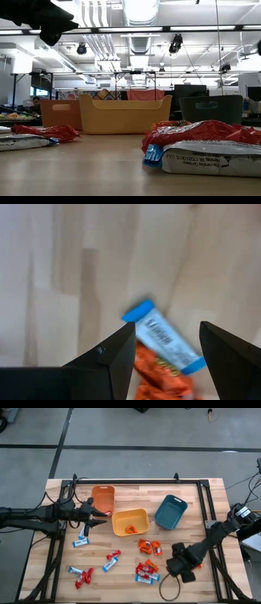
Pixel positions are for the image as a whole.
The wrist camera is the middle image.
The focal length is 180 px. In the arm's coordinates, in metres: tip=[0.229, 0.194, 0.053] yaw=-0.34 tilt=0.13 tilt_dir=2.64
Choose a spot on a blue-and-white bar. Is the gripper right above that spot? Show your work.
Blue-and-white bar: pixel (165, 340)
Where the gripper would land: (174, 299)
Offset right in the picture ≈ -0.007 m
Offset up in the picture ≈ -0.040 m
Picture right, in the arm's axes = (cos(yaw), sin(yaw)) = (cos(-0.34), sin(-0.34)) = (0.943, -0.333)
Picture up, in the arm's axes = (-sin(yaw), cos(yaw)) = (0.333, 0.943)
Move = offset right × picture right + offset up × picture up = -0.007 × (0.943, -0.333) + (-0.040) × (0.333, 0.943) = (-0.020, -0.035) m
Goal = tip + move = (0.229, 0.194) + (-0.020, -0.035) = (0.209, 0.159) m
Distance to move = √((-0.020)² + (-0.035)²) = 0.040 m
Lined up (within 0.02 m)? 0.040 ≥ 0.02, so no
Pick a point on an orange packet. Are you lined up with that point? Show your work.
Orange packet: pixel (157, 366)
Where the gripper would land: (174, 299)
Offset right in the picture ≈ -0.014 m
Offset up in the picture ≈ -0.065 m
Picture right, in the arm's axes = (cos(yaw), sin(yaw)) = (cos(-0.34), sin(-0.34)) = (0.943, -0.333)
Picture up, in the arm's axes = (-sin(yaw), cos(yaw)) = (0.333, 0.943)
Move = offset right × picture right + offset up × picture up = -0.014 × (0.943, -0.333) + (-0.065) × (0.333, 0.943) = (-0.035, -0.057) m
Goal = tip + move = (0.229, 0.194) + (-0.035, -0.057) = (0.194, 0.137) m
Distance to move = √((-0.035)² + (-0.057)²) = 0.067 m
Lined up (within 0.02 m)? 0.067 ≥ 0.02, so no
